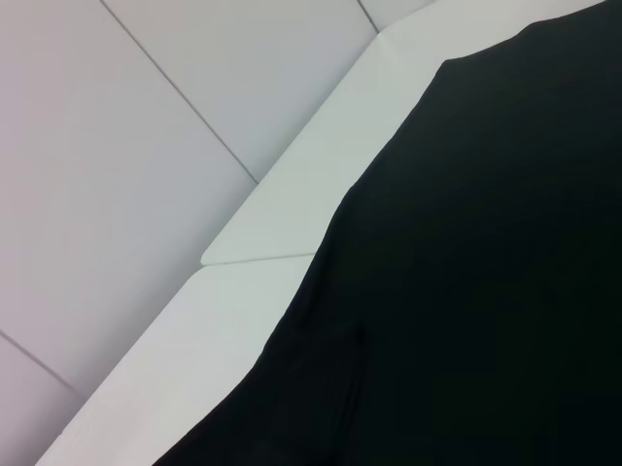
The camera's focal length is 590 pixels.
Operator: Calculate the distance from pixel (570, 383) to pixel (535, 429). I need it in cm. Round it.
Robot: 3
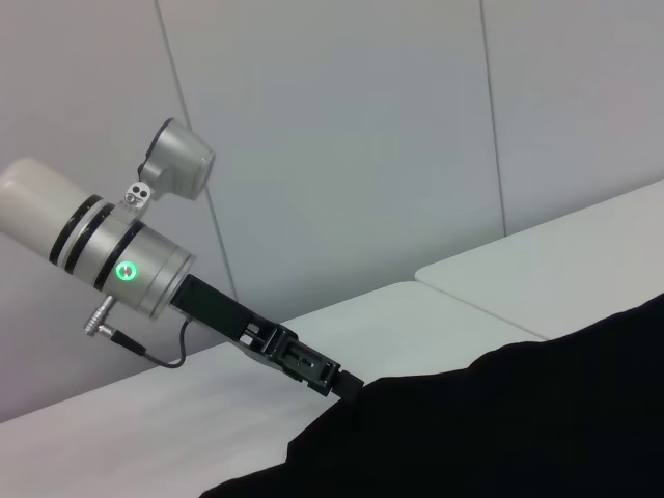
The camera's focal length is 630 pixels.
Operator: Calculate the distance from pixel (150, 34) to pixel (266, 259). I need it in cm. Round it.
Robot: 29
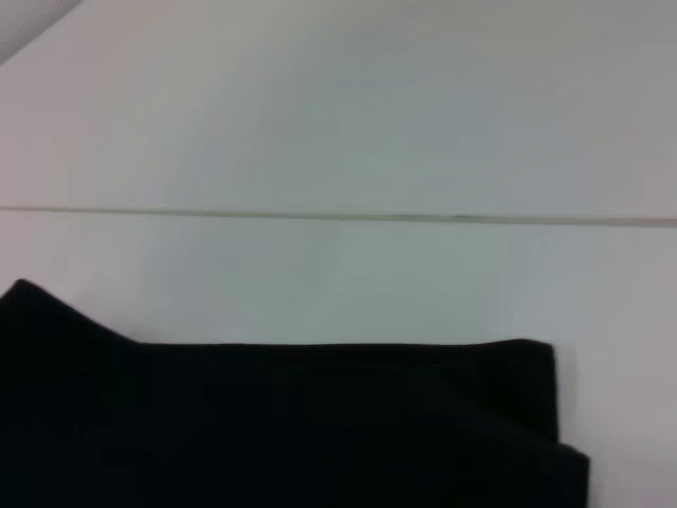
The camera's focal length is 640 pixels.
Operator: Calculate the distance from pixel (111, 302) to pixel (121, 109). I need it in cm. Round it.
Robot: 26
